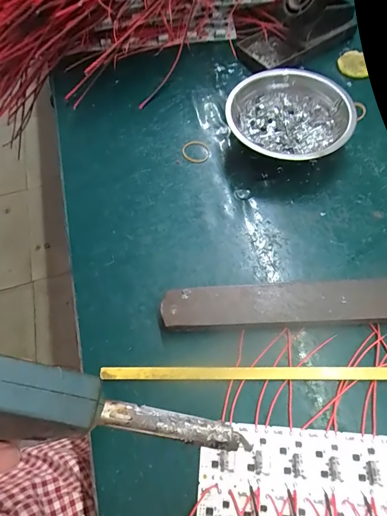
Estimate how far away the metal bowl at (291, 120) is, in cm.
35.9
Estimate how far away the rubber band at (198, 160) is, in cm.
37.6
